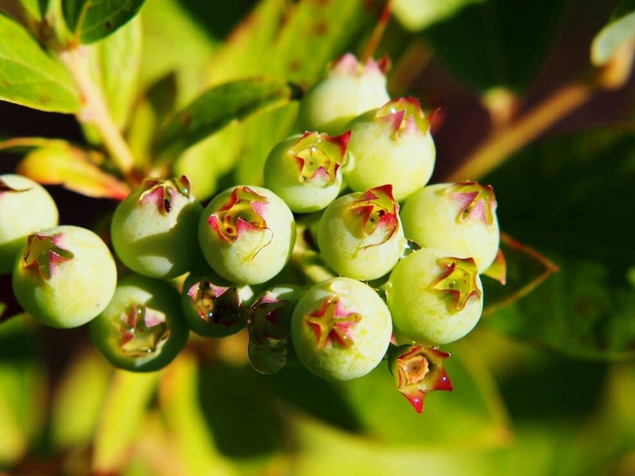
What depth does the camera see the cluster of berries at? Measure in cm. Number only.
10.2
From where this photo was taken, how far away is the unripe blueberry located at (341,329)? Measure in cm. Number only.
9.9
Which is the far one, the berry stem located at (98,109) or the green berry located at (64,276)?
berry stem
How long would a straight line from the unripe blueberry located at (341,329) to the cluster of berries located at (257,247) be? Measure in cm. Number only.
1.1
